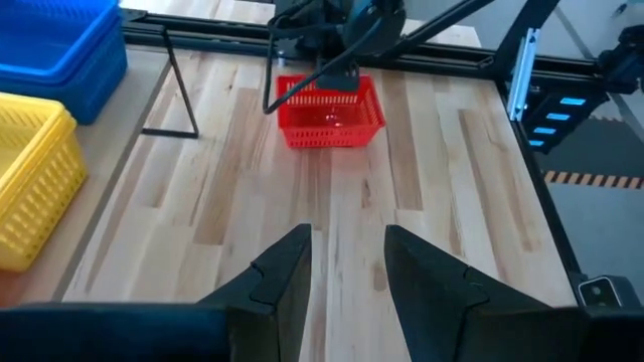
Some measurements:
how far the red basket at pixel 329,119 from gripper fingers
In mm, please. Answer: roughly 445 mm
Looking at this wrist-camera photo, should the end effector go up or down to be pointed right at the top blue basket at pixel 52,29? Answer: up
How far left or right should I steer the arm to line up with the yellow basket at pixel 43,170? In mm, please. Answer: left 203 mm
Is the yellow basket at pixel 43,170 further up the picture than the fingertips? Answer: yes
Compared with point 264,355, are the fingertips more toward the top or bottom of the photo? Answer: top
